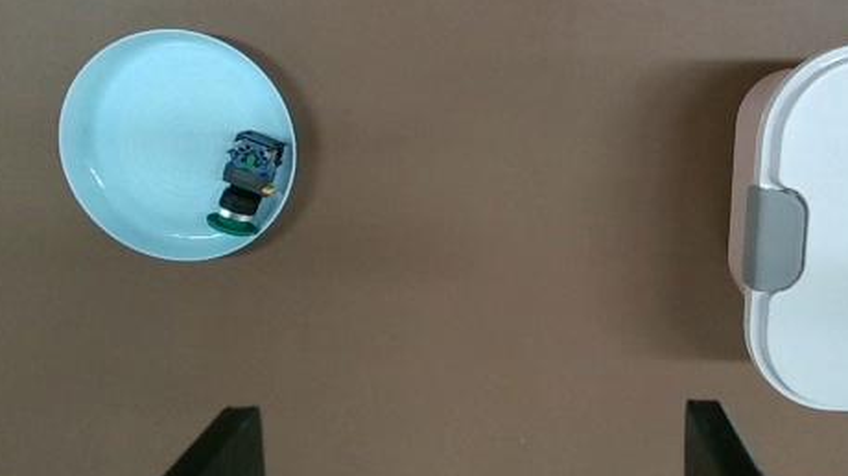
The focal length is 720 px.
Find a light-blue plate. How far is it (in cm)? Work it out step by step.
Location: (152, 119)
Edges: (176, 30), (176, 259)
Apparent size = 259 - 30 = 229 px
Physical size ~ 18.4 cm
Distance from the camera = focal length * physical size / apparent size = 720 * 18.4 / 229 = 57.9 cm
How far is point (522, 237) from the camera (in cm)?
59.7
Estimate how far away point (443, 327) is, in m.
0.609
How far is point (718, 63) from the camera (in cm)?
57.4
